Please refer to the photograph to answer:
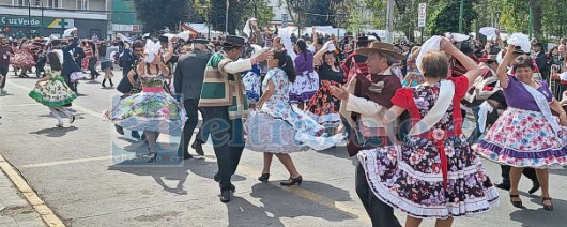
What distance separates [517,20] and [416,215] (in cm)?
4595

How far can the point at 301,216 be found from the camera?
7028 millimetres

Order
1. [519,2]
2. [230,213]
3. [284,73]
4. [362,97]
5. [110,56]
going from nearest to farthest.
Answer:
[362,97], [230,213], [284,73], [110,56], [519,2]

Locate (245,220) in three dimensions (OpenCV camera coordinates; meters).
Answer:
(-0.37, 1.04, 6.92)

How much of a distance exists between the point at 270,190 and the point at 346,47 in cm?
1308

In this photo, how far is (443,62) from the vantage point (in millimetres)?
5179

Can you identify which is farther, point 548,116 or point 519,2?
point 519,2

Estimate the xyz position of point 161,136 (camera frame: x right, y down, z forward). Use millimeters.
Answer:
(-2154, 406, 12577)

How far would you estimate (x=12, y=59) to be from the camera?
30.4 meters

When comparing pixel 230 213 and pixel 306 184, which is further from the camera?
pixel 306 184

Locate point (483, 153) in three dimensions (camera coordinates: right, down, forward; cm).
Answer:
(209, 42, 735)

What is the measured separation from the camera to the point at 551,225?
674 centimetres

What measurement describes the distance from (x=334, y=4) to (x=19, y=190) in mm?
60061

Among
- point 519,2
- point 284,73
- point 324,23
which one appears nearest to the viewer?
point 284,73

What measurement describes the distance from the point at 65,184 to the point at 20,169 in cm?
134

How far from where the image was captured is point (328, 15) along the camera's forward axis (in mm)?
65495

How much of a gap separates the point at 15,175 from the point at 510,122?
19.9 feet

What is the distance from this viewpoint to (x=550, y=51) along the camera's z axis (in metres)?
20.1

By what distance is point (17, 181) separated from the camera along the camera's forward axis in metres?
8.69

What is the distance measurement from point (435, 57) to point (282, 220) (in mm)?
2508

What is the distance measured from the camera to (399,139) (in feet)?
17.8

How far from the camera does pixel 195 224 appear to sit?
6780mm

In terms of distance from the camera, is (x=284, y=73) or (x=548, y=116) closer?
(x=548, y=116)
